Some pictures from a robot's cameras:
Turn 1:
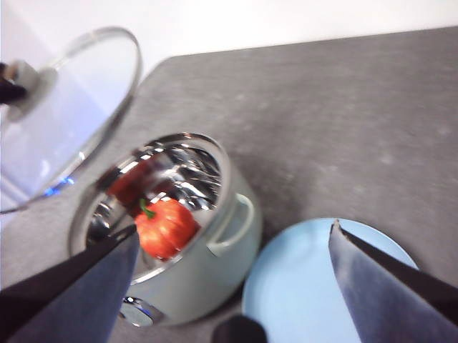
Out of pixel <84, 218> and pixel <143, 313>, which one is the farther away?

pixel <84, 218>

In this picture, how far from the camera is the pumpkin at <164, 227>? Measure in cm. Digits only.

41.0

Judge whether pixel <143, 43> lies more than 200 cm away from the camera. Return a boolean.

False

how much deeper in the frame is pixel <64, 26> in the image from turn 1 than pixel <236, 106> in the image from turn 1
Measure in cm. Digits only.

44.8

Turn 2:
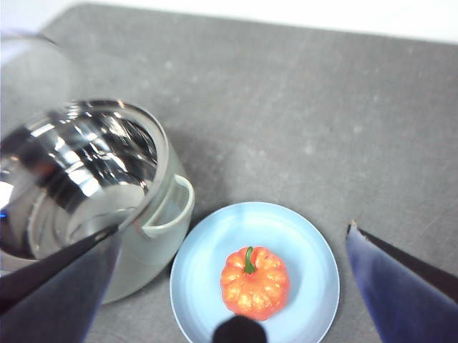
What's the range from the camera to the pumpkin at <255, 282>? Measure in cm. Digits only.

34.5

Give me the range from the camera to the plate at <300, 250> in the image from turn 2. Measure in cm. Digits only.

41.4

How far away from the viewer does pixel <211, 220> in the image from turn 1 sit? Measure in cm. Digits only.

34.9

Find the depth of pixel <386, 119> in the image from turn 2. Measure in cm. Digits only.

53.0

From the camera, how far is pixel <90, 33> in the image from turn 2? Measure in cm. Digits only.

80.8

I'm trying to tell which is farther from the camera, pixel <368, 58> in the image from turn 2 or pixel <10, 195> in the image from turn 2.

pixel <368, 58> in the image from turn 2

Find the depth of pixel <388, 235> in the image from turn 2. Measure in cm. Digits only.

41.6

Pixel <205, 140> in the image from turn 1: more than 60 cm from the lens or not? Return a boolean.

False

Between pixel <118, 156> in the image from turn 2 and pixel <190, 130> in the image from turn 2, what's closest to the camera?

pixel <118, 156> in the image from turn 2

